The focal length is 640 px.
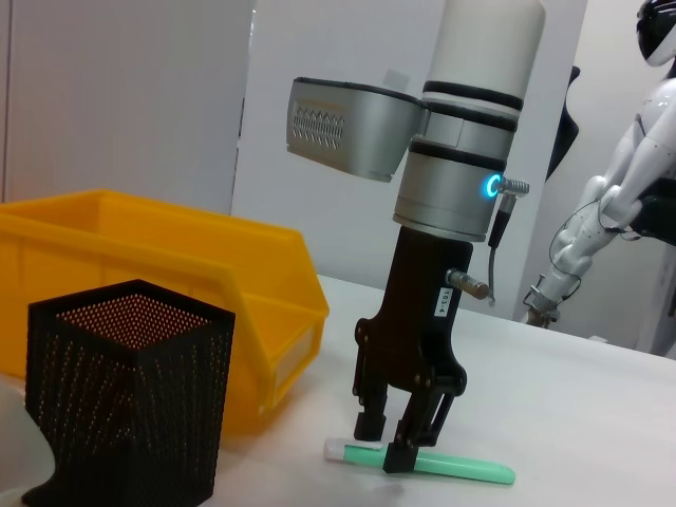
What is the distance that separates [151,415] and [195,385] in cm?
3.0

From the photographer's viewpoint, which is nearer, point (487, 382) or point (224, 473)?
point (224, 473)

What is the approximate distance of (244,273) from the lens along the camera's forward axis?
1.706ft

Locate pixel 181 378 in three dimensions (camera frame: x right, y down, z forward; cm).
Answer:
(-7.2, 5.9, 31.0)

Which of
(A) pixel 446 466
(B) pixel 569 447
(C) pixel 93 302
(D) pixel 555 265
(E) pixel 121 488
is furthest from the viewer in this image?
(D) pixel 555 265

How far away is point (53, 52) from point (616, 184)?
5.817ft

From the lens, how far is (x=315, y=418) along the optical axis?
18.46 inches

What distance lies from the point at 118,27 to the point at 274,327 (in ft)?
1.01

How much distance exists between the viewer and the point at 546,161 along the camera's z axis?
788 mm

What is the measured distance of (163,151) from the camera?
693 millimetres

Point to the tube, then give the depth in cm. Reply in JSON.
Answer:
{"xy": [444, 463], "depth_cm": 42.0}

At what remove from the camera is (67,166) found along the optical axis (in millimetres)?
557

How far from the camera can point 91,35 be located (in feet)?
1.81

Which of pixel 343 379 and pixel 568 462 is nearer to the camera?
pixel 568 462

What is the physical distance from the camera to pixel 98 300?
344 mm

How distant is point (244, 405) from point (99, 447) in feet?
0.41

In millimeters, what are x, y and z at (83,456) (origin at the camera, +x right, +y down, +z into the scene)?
(-116, 94, 305)

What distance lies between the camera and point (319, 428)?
1.496 feet
